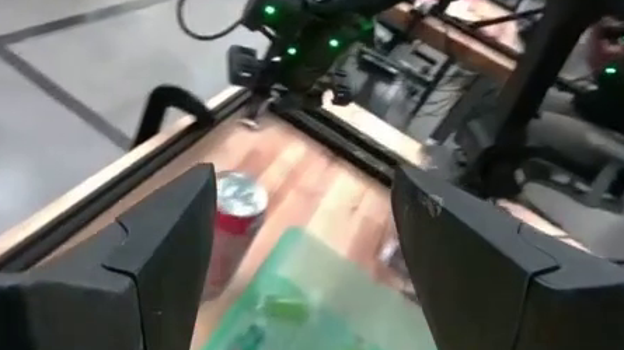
Q: Project the fingertip-to-red can at (241, 200) vector onto the approach axis: how long is it? No need to be exact. Reply in plain English.
A: Estimated 25 cm.
Q: Determine whether the red can at (241, 200) is positioned to the right of the gripper in the frame. Answer yes or no.
A: No.
